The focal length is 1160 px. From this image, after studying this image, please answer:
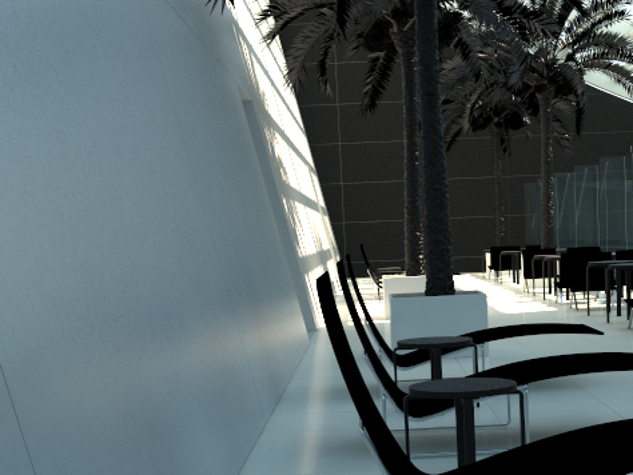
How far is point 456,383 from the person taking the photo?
594 centimetres

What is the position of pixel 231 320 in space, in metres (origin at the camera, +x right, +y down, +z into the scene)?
(-0.57, 0.57, 7.99)

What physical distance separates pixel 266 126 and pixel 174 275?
11885mm

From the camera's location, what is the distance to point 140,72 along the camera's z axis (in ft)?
23.7

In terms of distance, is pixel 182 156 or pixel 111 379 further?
pixel 182 156

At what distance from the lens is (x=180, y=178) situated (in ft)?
24.9

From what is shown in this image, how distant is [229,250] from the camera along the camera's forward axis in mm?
8991

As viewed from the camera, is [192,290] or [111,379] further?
[192,290]

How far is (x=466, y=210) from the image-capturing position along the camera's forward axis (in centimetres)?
3703

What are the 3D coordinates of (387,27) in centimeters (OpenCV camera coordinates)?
(108, -310, 1783)

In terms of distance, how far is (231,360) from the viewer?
24.4 feet

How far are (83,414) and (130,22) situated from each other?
4.03 m

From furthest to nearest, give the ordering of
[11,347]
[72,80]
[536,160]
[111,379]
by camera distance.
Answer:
[536,160]
[72,80]
[111,379]
[11,347]

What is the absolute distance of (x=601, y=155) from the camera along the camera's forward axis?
36823 millimetres

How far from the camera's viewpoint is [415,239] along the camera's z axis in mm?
18262

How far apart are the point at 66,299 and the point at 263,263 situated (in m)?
7.37

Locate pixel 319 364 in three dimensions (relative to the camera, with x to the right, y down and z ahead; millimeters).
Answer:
(33, 1311, 11951)

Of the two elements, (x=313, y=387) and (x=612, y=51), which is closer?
(x=313, y=387)

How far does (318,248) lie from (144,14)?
51.9 feet

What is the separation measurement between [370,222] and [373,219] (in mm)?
119

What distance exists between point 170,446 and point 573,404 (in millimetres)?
4181

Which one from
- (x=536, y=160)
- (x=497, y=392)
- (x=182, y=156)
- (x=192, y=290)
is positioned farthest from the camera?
(x=536, y=160)

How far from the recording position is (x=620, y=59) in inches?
971
